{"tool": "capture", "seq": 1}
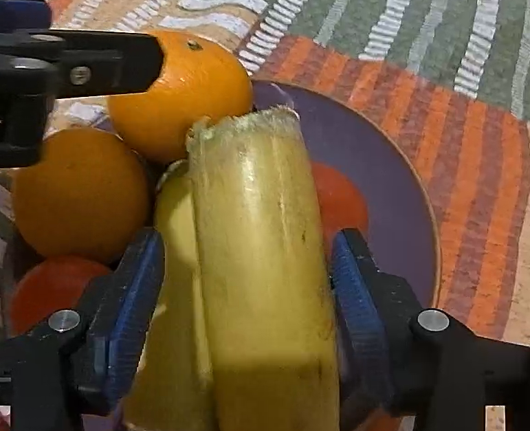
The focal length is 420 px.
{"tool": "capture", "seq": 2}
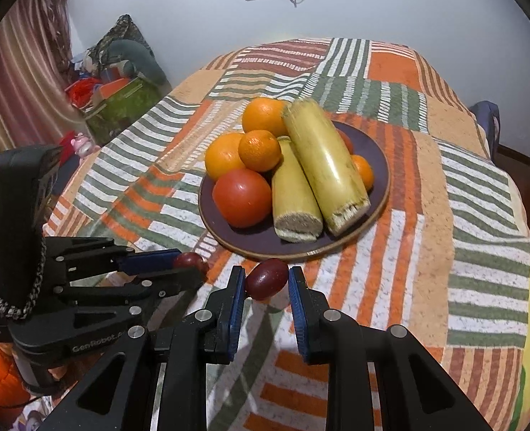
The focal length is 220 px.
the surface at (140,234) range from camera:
8.6 inches
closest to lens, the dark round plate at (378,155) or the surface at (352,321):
The surface at (352,321)
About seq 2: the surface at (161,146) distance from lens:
13.4 inches
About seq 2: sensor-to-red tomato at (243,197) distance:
6.6 inches
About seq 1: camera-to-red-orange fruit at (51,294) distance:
5.4 inches
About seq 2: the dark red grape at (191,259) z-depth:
6.3 inches
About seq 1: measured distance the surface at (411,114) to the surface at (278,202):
5.7 inches
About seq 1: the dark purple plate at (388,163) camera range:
7.0 inches
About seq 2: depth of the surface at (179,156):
11.9 inches
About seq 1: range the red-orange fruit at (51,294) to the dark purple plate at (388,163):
5.7 inches
